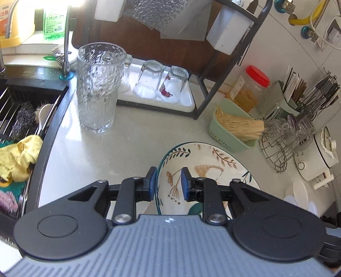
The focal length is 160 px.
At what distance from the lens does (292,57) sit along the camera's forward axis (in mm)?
413

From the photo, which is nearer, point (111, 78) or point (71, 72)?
point (111, 78)

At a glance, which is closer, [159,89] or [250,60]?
[159,89]

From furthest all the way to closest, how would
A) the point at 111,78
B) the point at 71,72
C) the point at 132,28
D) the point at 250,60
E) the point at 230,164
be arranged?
the point at 250,60
the point at 71,72
the point at 132,28
the point at 230,164
the point at 111,78

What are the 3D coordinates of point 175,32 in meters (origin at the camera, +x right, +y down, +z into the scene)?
(0.010, -0.183, 0.247)

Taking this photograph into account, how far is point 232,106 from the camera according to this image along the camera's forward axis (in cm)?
43.4

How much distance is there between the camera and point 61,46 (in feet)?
1.108

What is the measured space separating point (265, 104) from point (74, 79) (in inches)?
23.89

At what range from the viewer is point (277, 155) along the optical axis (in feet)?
1.579

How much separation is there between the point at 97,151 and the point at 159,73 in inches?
8.79

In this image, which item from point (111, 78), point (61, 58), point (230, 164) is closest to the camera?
point (111, 78)

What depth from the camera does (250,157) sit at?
1.390 ft

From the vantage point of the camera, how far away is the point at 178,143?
0.356 metres

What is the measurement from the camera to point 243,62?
45.3 centimetres

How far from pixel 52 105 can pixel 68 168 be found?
6.82 inches

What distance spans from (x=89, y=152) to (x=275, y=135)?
0.508 m

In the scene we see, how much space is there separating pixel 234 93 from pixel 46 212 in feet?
1.798

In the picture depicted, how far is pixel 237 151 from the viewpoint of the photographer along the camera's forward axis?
385mm

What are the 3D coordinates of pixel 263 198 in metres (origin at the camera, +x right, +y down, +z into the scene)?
(0.052, 0.036, 0.074)

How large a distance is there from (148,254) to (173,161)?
0.540 feet

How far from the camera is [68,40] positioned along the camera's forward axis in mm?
270

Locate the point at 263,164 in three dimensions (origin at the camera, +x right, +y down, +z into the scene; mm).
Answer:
(290, 94, 429)

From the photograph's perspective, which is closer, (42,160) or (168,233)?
(168,233)
